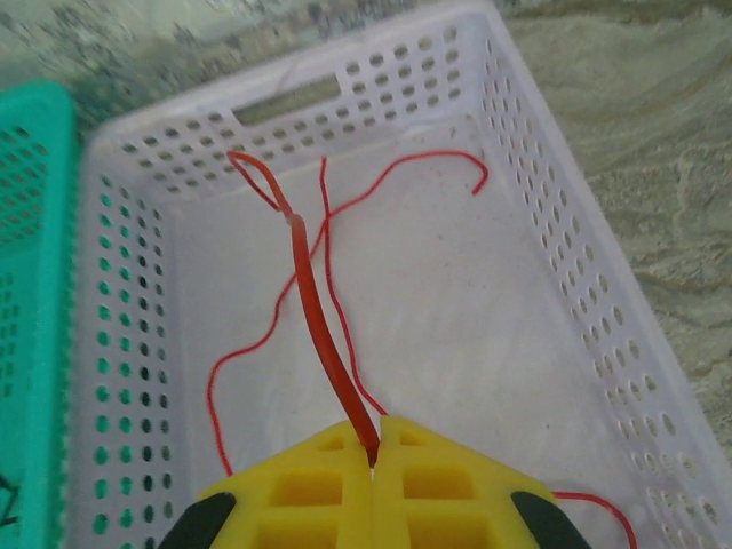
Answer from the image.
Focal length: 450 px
- camera-to-spot at (185,181) distance: 12.4 inches.
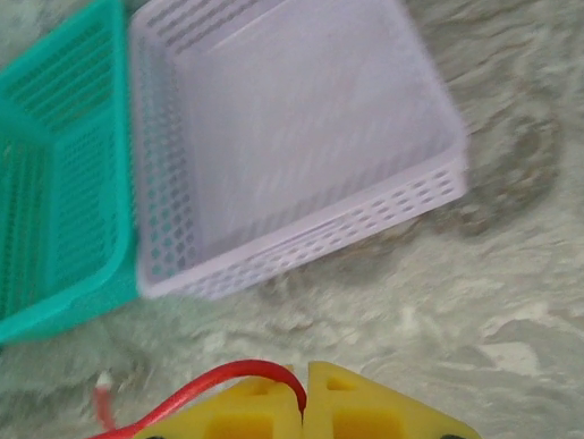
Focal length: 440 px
- camera-to-spot at (582,228) distance: 11.1 inches.
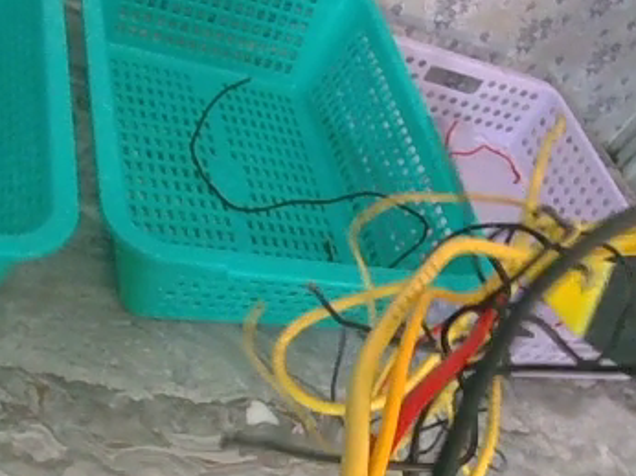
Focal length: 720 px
- camera-to-spot at (43,184) distance: 14.9 inches.
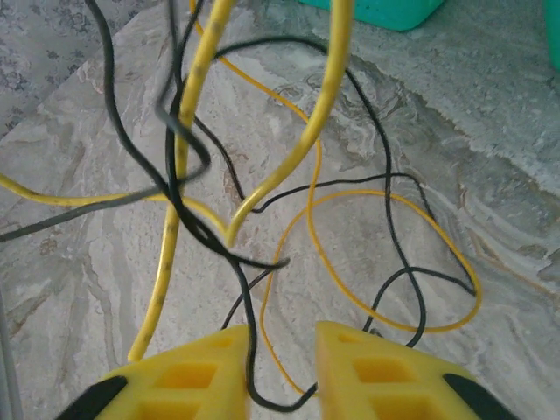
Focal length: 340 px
- camera-to-spot at (87,122) distance: 14.1 inches.
